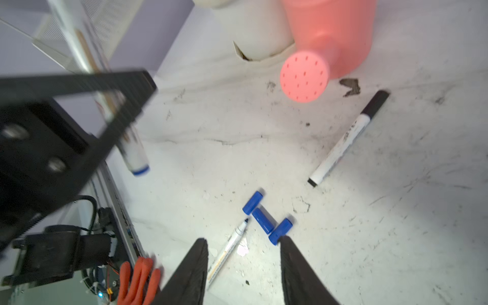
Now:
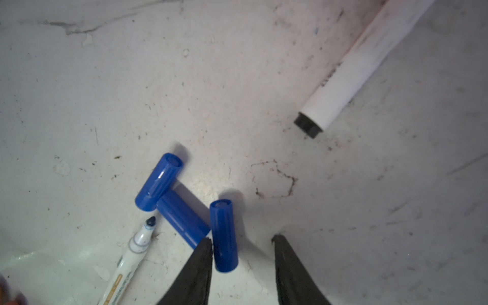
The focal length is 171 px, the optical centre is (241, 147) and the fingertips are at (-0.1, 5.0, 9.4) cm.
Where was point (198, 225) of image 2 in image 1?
[268, 224]
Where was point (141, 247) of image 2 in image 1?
[241, 232]
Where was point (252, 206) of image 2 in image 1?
[291, 216]
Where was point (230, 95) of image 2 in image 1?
[283, 170]
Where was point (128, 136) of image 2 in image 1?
[239, 183]
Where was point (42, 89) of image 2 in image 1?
[206, 163]
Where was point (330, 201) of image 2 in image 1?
[324, 215]
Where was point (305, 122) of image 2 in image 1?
[310, 181]
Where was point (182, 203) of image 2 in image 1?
[262, 214]
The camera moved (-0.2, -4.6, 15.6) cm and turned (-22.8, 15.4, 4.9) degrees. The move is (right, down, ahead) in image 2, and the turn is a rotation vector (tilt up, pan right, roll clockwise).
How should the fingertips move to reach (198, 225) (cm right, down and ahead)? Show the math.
Match in image 1: (268, 224)
Lens distortion: small, but non-square pixels can throw off triangulation
Depth by eye ≈ 10.1 cm
Right of the camera ≈ -2.5 cm
Down from the camera ≈ 4.3 cm
Offset = (right, down, depth) - fingertips = (-2.5, 4.3, 10.1) - (-0.1, 5.0, 9.4) = (-2.4, -0.7, 0.7) cm
Between the fingers? maybe
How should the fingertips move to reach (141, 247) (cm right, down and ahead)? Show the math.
Match in image 1: (241, 232)
Lens distortion: small
With the camera's turn undone = (241, 232) rotated by (22.8, -15.4, -4.9) degrees = (200, 161)
Parallax in y = 161 - 247 = -86 px
Pixels from centre = 161 - 147 = 14 px
Depth = (focal length · move down - pixels from centre · move ahead) / parallax = (171 · (-4.6) - 14 · 15.6) / (-86) = (-786.6 - 218.4) / (-86) = -1005 / (-86) = 11.7 cm
Right of the camera ≈ -6.9 cm
Down from the camera ≈ 6.4 cm
Offset = (right, down, depth) - fingertips = (-6.9, 6.4, 11.7) - (-0.1, 5.0, 9.4) = (-6.8, 1.4, 2.3) cm
Between the fingers? no
